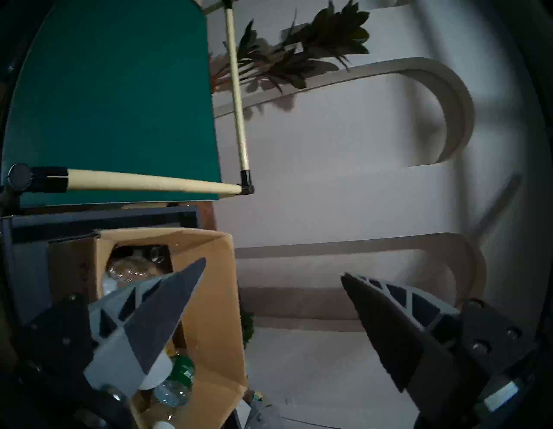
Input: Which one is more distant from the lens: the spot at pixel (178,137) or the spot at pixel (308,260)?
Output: the spot at pixel (308,260)
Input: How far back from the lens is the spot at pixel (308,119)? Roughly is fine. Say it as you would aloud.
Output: six feet
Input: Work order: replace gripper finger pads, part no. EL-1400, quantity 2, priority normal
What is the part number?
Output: The part number is EL-1400.
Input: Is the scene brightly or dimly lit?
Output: Dimly lit, with dark edges
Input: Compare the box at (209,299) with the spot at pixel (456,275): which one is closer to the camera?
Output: the box at (209,299)
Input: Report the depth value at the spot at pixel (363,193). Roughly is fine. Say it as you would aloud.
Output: five feet
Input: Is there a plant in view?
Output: Yes, a leafy one
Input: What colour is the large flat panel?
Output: The large flat panel is dark green.
